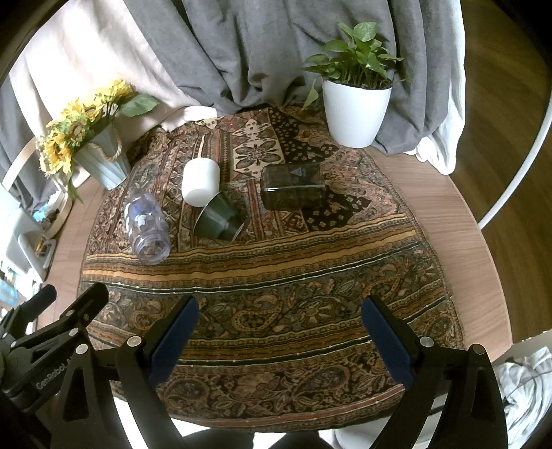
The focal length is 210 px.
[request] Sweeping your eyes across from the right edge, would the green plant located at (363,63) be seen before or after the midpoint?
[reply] before
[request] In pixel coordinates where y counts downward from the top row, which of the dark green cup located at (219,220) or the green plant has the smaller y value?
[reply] the green plant
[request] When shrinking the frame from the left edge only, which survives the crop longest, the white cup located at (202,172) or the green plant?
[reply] the green plant
